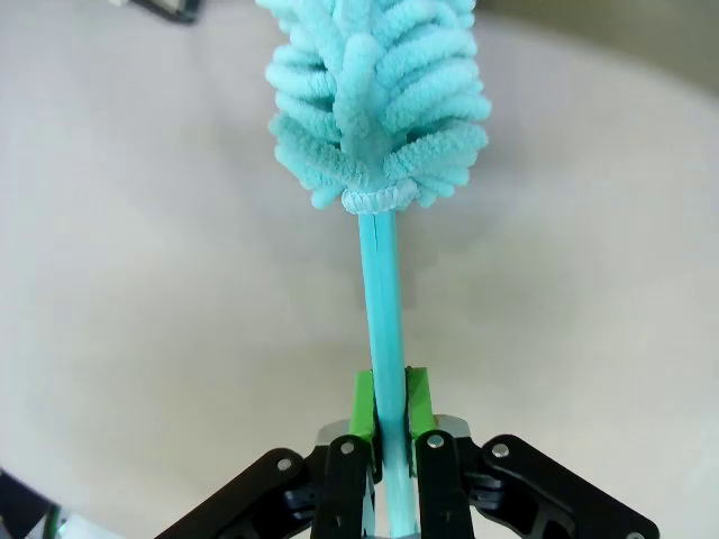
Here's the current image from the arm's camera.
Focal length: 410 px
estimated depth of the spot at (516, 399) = 7.7 in.
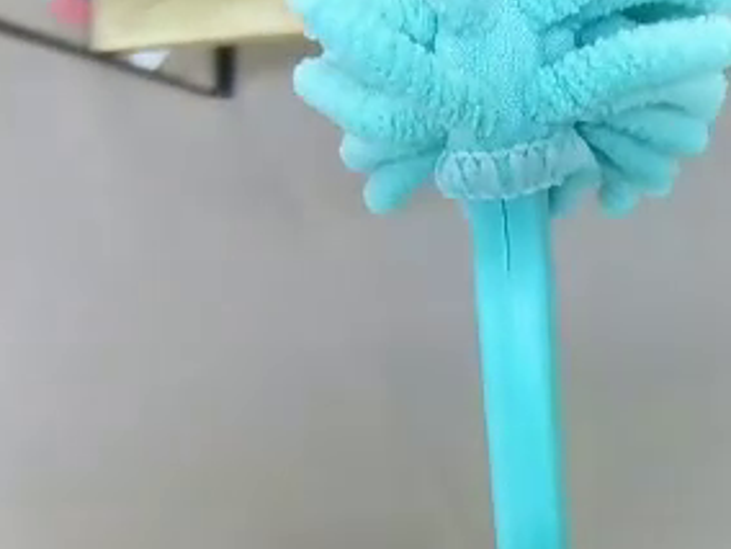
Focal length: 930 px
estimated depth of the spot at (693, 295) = 19.8 in.
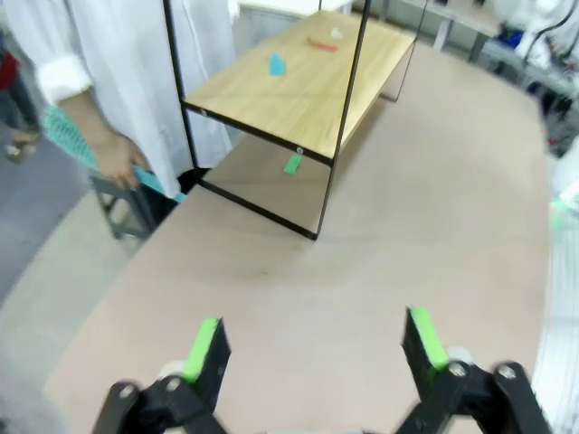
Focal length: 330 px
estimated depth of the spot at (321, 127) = 13.7 in.
